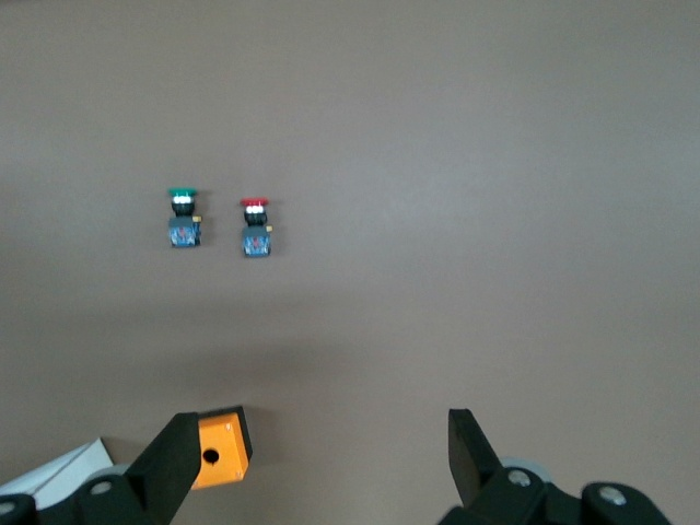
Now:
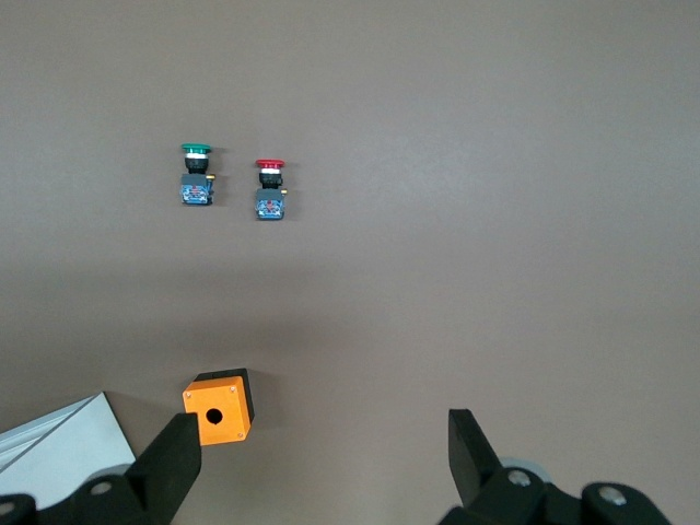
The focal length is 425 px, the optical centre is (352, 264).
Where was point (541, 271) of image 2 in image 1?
[528, 290]
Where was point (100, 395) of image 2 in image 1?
[97, 441]
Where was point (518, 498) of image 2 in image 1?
on the gripper
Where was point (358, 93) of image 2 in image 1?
[335, 129]
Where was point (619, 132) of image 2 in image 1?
[591, 150]
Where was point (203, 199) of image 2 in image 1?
[191, 241]
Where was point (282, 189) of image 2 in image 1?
[267, 226]
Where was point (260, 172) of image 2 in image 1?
[245, 211]
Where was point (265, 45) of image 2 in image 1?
[243, 90]
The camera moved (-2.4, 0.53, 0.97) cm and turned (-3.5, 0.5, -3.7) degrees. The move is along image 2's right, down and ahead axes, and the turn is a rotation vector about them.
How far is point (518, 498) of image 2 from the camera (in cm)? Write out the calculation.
Match in image 1: it moves with the camera, so can't triangulate
Estimated depth ≈ 9.7 cm
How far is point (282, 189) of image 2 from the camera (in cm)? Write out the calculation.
Match in image 1: (267, 226)
Lens distortion: small
With the camera's turn undone = (267, 226) rotated by (3.5, -0.5, 3.7) degrees = (266, 194)
Parallax in x = 266 − 282 = -16 px
Pixels from centre = 266 − 352 = -86 px
Depth = (focal length × move right − pixels from centre × move ahead) / parallax = (425 × (-2.4) − (-86) × 0.97) / (-16) = (-1020 − (-83.42)) / (-16) = -936.58 / (-16) = 58.5 cm
